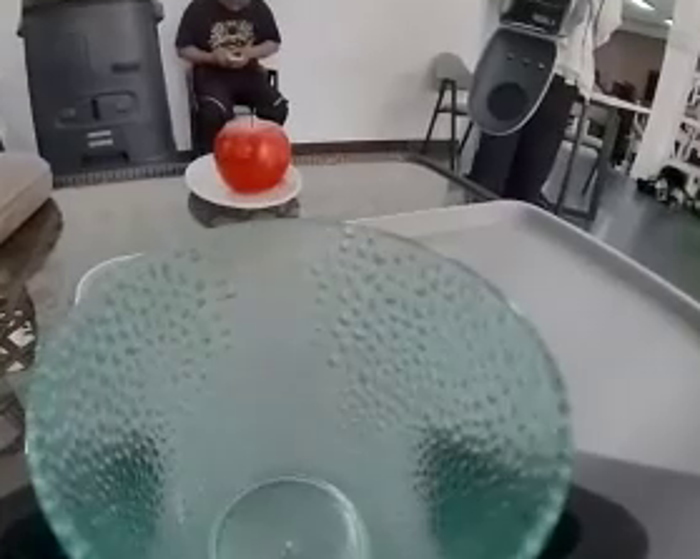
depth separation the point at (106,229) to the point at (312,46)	1.8 m
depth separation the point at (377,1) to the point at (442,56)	0.4 m
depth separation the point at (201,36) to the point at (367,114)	1.0 m
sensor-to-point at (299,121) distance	2.3 m
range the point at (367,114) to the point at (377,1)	0.8 m
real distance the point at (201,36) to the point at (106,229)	1.8 m
